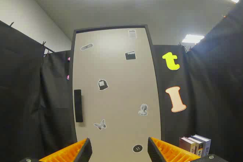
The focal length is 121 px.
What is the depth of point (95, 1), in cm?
144.6
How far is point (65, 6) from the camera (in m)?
1.420
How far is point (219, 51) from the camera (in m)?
0.773
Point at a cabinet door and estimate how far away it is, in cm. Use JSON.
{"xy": [117, 98], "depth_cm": 45.7}
